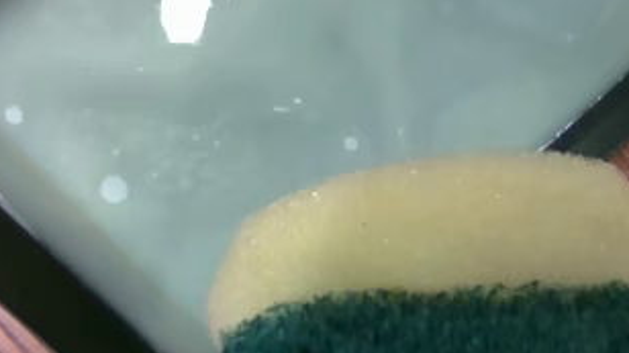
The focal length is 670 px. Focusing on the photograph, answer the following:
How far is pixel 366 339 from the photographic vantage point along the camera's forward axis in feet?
0.203

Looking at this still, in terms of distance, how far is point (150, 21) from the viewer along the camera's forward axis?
249mm

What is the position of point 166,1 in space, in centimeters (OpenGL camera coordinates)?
(-5.0, 6.1, -24.9)

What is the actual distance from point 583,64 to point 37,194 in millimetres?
206

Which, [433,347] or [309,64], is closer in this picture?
[433,347]

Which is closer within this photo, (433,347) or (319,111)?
(433,347)

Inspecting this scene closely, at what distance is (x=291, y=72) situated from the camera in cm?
25.0

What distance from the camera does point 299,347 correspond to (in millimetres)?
65

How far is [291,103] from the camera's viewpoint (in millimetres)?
251

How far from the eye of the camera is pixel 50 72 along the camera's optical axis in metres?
0.250

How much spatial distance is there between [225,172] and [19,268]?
0.073 metres

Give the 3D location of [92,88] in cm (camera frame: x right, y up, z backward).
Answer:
(-7.5, 3.0, -25.1)

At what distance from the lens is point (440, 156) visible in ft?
0.823

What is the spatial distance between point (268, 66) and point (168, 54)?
0.035 metres

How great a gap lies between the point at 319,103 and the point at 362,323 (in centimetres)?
19.3

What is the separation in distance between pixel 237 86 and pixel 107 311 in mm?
93

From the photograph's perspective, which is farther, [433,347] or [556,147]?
[556,147]

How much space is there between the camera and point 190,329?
25.6 cm

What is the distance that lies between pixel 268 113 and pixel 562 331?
199mm

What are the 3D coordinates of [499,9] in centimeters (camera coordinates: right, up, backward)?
(7.0, 6.4, -24.7)

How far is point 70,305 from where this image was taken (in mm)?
242
